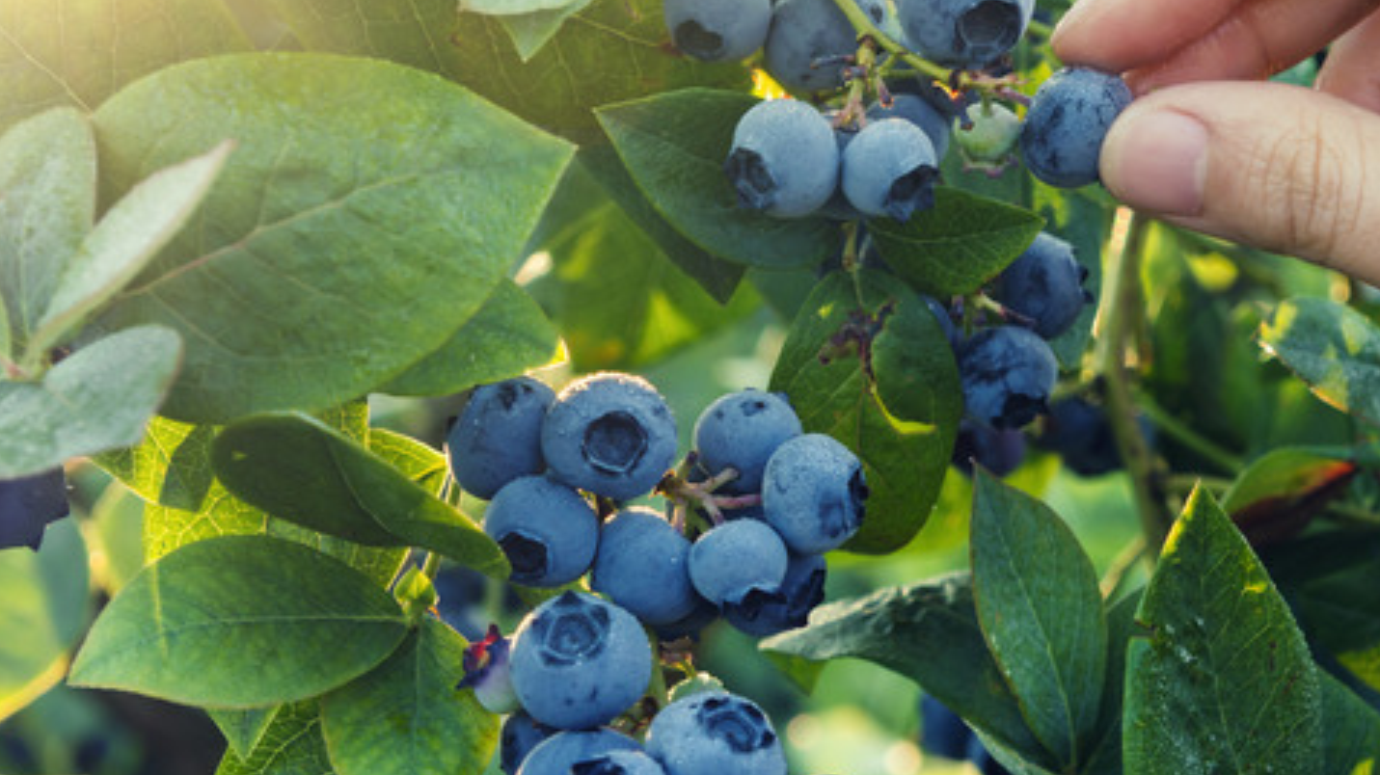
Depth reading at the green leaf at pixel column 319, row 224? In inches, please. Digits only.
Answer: 8.2
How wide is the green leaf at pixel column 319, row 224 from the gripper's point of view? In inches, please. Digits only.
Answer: 1.4
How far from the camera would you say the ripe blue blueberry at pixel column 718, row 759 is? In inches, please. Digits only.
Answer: 9.0
